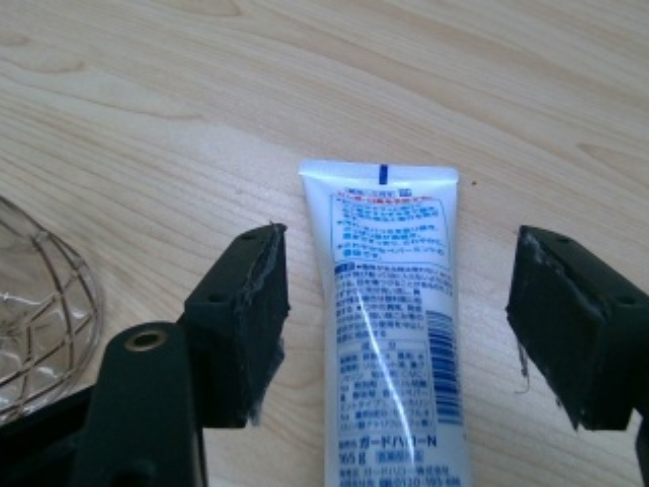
Of the surface at (x=591, y=175) and the surface at (x=94, y=88), which is a longer way from the camera?
Answer:
The surface at (x=94, y=88)
How far is the surface at (x=374, y=435) from me, looking through this camera?
Answer:
11.1 cm
Give me the depth of the surface at (x=232, y=104).
Answer:
20.0 cm
How much distance separates the camera from the surface at (x=595, y=348)?
Answer:
6.8 cm
Checking: how far is the surface at (x=394, y=104) from my camera right now?
Answer:
19.5 cm
